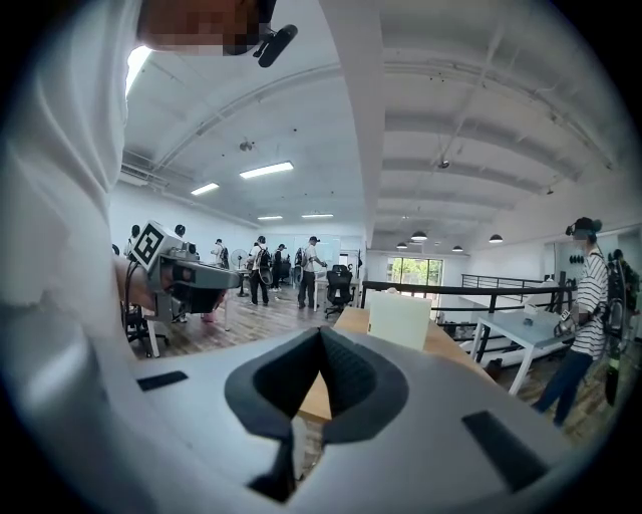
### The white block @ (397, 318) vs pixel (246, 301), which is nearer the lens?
the white block @ (397, 318)

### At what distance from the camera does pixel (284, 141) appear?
around 2.79 m

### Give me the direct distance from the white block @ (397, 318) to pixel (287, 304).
around 3.60 m

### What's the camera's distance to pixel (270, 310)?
around 3.16 m

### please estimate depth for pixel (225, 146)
around 2.75 m

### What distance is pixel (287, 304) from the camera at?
around 3.79 m

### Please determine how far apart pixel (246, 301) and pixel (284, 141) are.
around 3.89 m

